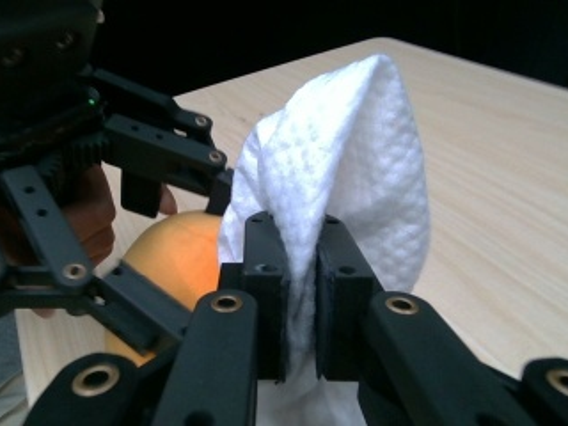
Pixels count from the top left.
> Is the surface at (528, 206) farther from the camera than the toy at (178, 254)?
yes
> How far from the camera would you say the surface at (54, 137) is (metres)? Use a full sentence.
Along the camera's viewing axis, the surface at (54, 137) is 0.132 metres out.
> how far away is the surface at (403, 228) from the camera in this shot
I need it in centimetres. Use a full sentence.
The surface at (403, 228) has a depth from the camera of 10.9 centimetres.
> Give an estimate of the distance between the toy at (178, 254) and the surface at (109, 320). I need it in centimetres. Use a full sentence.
The vector from the toy at (178, 254) to the surface at (109, 320) has a length of 2.8 centimetres.
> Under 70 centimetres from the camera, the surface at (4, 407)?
yes
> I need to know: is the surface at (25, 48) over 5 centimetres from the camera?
yes
